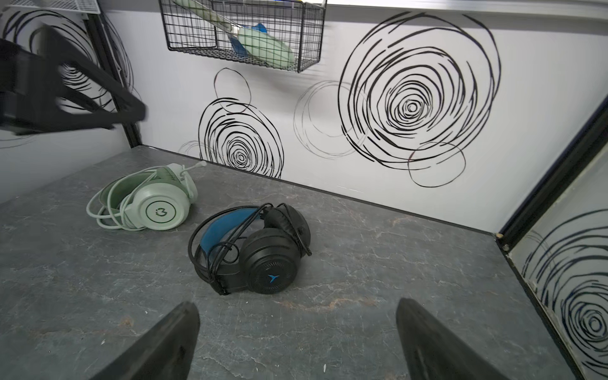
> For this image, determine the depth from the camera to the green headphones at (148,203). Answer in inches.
15.8
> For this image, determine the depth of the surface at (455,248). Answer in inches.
18.7
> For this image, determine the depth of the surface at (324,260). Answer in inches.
16.7
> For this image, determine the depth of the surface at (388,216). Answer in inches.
21.4
